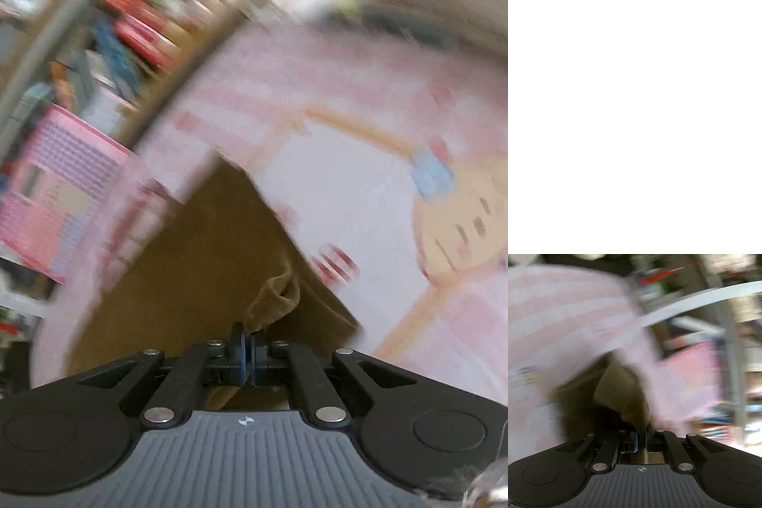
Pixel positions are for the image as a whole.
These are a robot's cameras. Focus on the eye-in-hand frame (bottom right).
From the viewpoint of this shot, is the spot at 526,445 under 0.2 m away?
Yes.

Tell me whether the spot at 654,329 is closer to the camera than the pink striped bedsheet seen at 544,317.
No.

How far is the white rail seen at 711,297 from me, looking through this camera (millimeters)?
357 mm.

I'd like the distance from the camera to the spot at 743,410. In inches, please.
23.7 in.

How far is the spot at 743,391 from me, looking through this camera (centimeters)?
55.8 cm.

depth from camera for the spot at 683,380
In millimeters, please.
520 mm.

